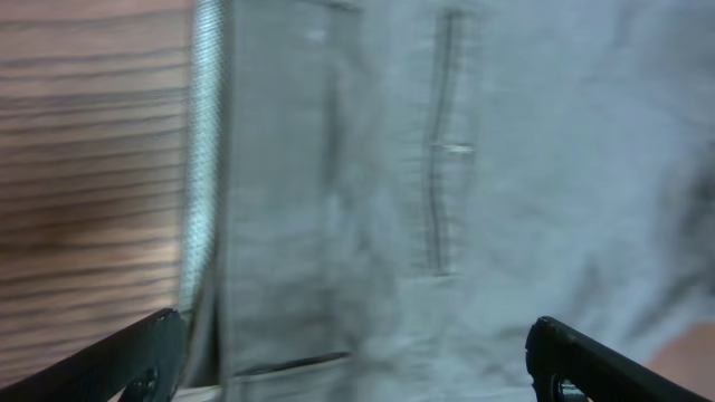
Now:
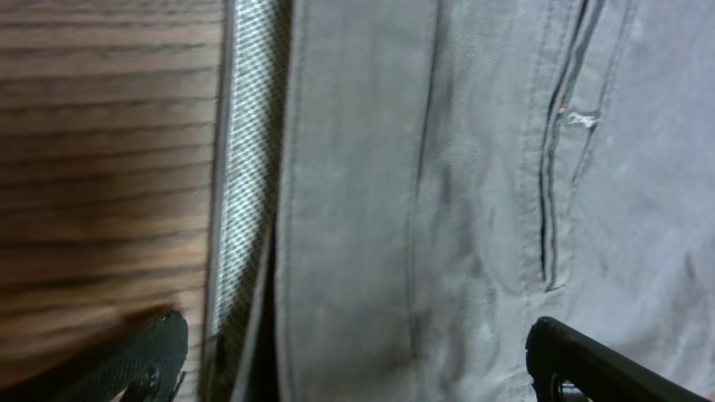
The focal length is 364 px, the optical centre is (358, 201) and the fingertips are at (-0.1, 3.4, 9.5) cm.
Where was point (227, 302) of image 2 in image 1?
[191, 287]
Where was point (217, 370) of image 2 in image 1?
[188, 335]
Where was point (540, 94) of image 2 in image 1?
[417, 133]
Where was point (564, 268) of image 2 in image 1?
[455, 260]
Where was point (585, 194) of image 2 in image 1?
[472, 205]
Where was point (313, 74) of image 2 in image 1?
[244, 130]
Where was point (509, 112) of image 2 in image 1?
[392, 146]
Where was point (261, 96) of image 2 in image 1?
[212, 145]
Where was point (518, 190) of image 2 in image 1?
[405, 201]
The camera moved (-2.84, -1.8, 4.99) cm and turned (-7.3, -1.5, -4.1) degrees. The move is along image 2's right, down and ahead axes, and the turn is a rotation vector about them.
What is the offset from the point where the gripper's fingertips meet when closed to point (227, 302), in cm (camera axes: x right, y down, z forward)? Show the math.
Same point in image 1: (191, 287)
Lens distortion: small
Corrected for the turn = (191, 287) rotated by (7.3, 1.5, 4.1) degrees = (202, 227)
Parallax in y = 227 - 302 = -75 px
Pixels from centre = 227 - 201 = 26 px
Depth = (focal length * move down - pixels from centre * move ahead) / parallax = (364 * (-1.8) - 26 * 4.99) / (-75) = (-655.2 - 129.74) / (-75) = -784.94 / (-75) = 10.5 cm
Right of the camera = (x - centre x) * depth / focal length = (227 - 358) * 10.5 / 364 = -3.8 cm
Down from the camera = (y - centre y) * depth / focal length = (302 - 201) * 10.5 / 364 = 2.9 cm
Offset = (right, down, depth) - fingertips = (-3.8, 2.9, 10.5) - (-0.1, 3.4, 9.5) = (-3.7, -0.5, 1.0) cm
Between the fingers? maybe
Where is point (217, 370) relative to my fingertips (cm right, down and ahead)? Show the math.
Same point in image 1: (188, 335)
Lens distortion: small
Corrected for the turn = (188, 335) rotated by (7.3, 1.5, 4.1) degrees = (198, 272)
Parallax in y = 272 - 370 = -98 px
Pixels from centre = 272 - 201 = 71 px
Depth = (focal length * move down - pixels from centre * move ahead) / parallax = (364 * (-1.8) - 71 * 4.99) / (-98) = (-655.2 - 354.29) / (-98) = -1009.49 / (-98) = 10.3 cm
Right of the camera = (x - centre x) * depth / focal length = (217 - 358) * 10.3 / 364 = -4.0 cm
Down from the camera = (y - centre y) * depth / focal length = (370 - 201) * 10.3 / 364 = 4.8 cm
Offset = (right, down, depth) - fingertips = (-4.0, 4.8, 10.3) - (-0.1, 3.4, 9.5) = (-3.9, 1.4, 0.8) cm
Between the fingers? maybe
